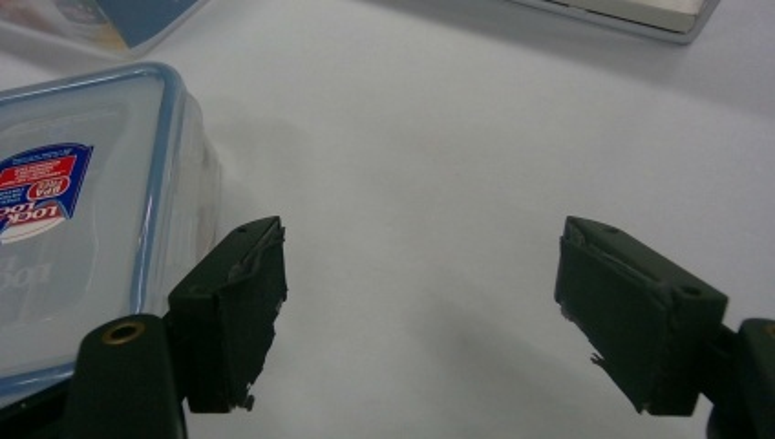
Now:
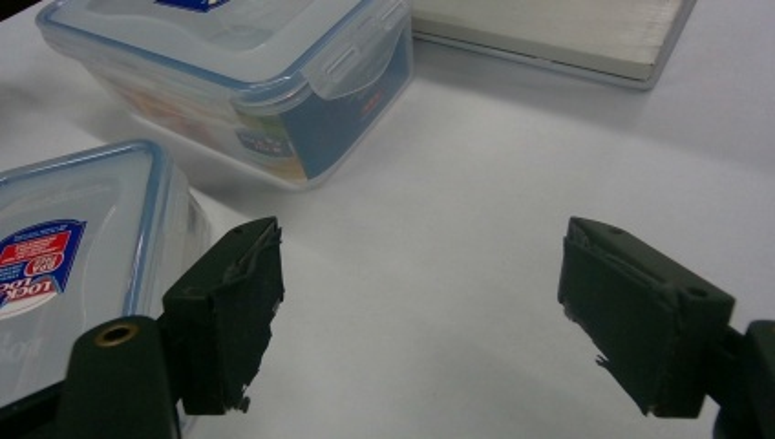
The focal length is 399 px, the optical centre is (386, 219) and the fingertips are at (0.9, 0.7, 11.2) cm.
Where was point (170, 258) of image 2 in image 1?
[187, 187]
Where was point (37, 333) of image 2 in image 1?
[44, 259]
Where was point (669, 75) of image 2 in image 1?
[712, 28]
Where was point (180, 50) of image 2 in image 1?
out of view
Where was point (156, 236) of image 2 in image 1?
[171, 166]
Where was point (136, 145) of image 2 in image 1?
[145, 70]
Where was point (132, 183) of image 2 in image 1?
[142, 110]
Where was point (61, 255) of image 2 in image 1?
[67, 179]
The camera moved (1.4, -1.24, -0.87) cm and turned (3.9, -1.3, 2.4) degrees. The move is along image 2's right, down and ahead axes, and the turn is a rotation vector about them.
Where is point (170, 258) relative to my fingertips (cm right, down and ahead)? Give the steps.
In image 1: (187, 187)
Lens distortion: small
Without the rotation = (187, 187) rotated by (-3.9, 1.3, -2.4) degrees = (198, 222)
Parallax in y = 222 − 258 = -36 px
Pixels from centre = 222 − 219 = 3 px
Depth = (focal length × move down − pixels from centre × move ahead) ÷ parallax = (399 × (-1.24) − 3 × (-0.87)) ÷ (-36) = (-494.76 − (-2.61)) ÷ (-36) = -492.15 ÷ (-36) = 13.7 cm
Right of the camera = (x − centre x) × depth ÷ focal length = (170 − 386) × 13.7 ÷ 399 = -7.4 cm
Down from the camera = (y − centre y) × depth ÷ focal length = (258 − 219) × 13.7 ÷ 399 = 1.3 cm
From the fingertips = (right, down, depth) − fingertips = (-7.4, 1.3, 13.7) − (0.9, 0.7, 11.2) = (-8.3, 0.6, 2.5) cm
Would closing now pinch that exact spot? no
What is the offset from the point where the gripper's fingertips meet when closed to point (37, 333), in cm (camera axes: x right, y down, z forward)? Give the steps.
In image 1: (44, 259)
Lens distortion: small
Without the rotation = (44, 259) rotated by (-3.9, 1.3, -2.4) degrees = (59, 300)
Parallax in y = 300 − 333 = -33 px
Pixels from centre = 300 − 219 = 81 px
Depth = (focal length × move down − pixels from centre × move ahead) ÷ parallax = (399 × (-1.24) − 81 × (-0.87)) ÷ (-33) = (-494.76 − (-70.47)) ÷ (-33) = -424.29 ÷ (-33) = 12.9 cm
Right of the camera = (x − centre x) × depth ÷ focal length = (37 − 386) × 12.9 ÷ 399 = -11.3 cm
Down from the camera = (y − centre y) × depth ÷ focal length = (333 − 219) × 12.9 ÷ 399 = 3.7 cm
From the fingertips = (right, down, depth) − fingertips = (-11.3, 3.7, 12.9) − (0.9, 0.7, 11.2) = (-12.2, 3.0, 1.7) cm
Would closing now pinch that exact spot? no
